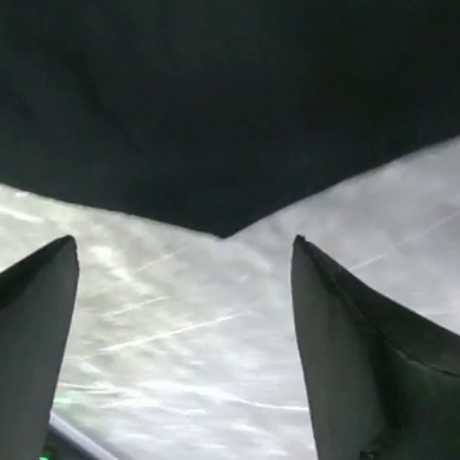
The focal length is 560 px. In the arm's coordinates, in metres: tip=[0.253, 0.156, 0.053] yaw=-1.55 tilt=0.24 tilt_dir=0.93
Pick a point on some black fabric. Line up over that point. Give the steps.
Black fabric: at (185, 37)
Spot straight below the gripper: (209, 157)
Offset right in the picture ≈ -0.003 m
Offset up in the picture ≈ 0.051 m
Picture right, in the arm's axes = (cos(yaw), sin(yaw)) = (cos(-1.55), sin(-1.55)) = (0.021, -1.000)
Picture up, in the arm's axes = (-sin(yaw), cos(yaw)) = (1.000, 0.021)
Move = offset right × picture right + offset up × picture up = -0.003 × (0.021, -1.000) + 0.051 × (1.000, 0.021) = (0.051, 0.004) m
New position = tip + move = (0.253, 0.156) + (0.051, 0.004) = (0.304, 0.160) m
Length of the move = √(0.051² + 0.004²) = 0.051 m
Lined up before the move (within 0.02 m)? 0.051 ≥ 0.02, so no
